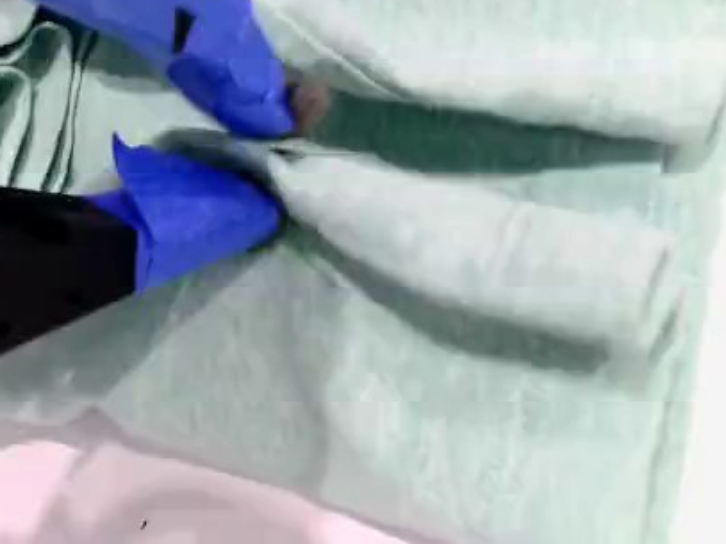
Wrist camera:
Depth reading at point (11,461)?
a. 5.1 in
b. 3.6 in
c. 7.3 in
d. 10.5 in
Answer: c
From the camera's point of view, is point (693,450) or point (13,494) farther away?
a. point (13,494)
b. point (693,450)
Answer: a
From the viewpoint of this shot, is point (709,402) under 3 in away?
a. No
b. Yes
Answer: a
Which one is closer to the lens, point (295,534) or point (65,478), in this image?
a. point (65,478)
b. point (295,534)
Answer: b
